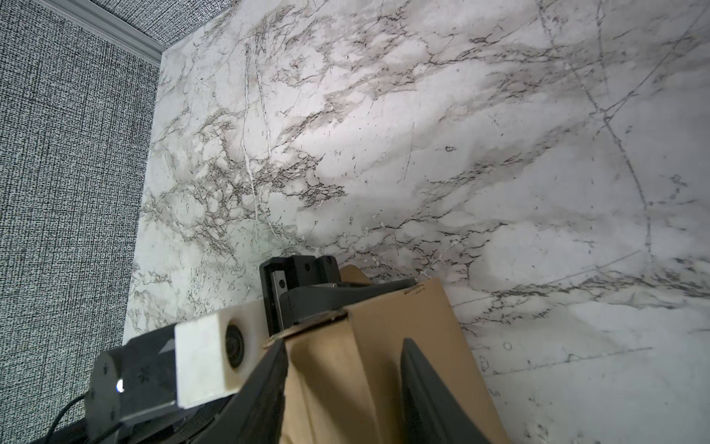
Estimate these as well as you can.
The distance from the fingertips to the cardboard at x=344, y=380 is 1.0 cm.
